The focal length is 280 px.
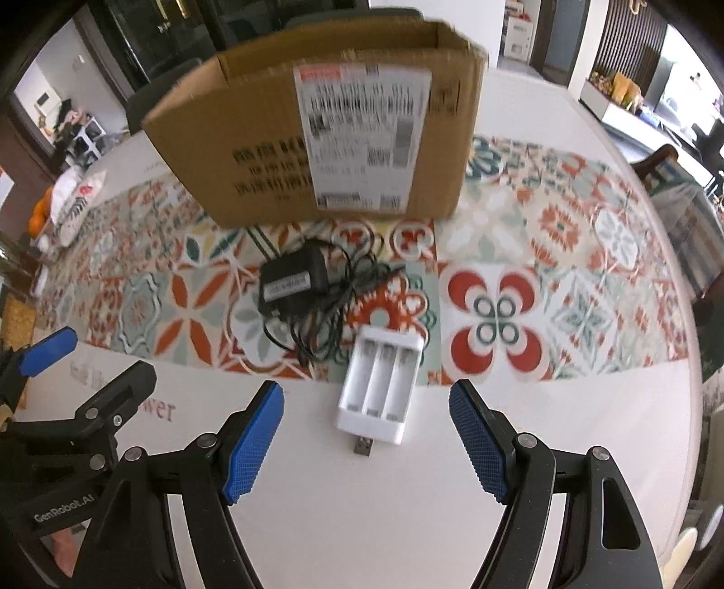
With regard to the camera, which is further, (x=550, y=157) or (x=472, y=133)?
(x=550, y=157)

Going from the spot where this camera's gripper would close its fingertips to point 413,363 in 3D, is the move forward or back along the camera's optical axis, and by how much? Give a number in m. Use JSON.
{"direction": "forward", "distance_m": 0.060}

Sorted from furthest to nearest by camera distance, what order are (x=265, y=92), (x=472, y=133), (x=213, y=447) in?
1. (x=472, y=133)
2. (x=265, y=92)
3. (x=213, y=447)

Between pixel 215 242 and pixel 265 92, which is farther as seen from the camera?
pixel 215 242

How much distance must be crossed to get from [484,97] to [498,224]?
0.933ft

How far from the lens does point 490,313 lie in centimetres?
20.4

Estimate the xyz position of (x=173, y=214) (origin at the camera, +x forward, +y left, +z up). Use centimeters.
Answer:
(28.8, 25.4, 12.8)

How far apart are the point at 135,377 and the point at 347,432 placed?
142 mm

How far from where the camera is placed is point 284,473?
17.9 centimetres

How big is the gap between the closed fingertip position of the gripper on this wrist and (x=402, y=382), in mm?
64

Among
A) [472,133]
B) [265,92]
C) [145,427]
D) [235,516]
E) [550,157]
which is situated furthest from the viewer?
[550,157]

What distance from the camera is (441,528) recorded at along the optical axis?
15.4cm

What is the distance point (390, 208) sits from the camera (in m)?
0.222

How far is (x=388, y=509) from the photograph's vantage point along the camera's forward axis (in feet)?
0.537

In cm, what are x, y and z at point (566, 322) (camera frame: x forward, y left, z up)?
(19.4, -17.1, -0.9)

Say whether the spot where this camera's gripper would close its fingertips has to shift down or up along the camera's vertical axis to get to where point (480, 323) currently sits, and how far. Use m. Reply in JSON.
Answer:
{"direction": "up", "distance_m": 0.028}

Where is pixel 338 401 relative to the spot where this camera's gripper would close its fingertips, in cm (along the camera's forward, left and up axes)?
(6.5, 2.1, -2.8)

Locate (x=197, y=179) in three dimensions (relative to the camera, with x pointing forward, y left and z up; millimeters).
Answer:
(181, 140, 109)

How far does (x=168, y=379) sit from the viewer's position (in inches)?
8.36

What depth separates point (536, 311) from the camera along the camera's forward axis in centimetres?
20.1

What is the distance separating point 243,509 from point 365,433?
0.423ft

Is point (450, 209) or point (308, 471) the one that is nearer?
point (308, 471)

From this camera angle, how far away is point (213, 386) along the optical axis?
20.7cm

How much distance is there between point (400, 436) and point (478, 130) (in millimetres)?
359

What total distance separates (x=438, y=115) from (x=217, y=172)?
166 mm

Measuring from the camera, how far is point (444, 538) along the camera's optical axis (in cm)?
15.0
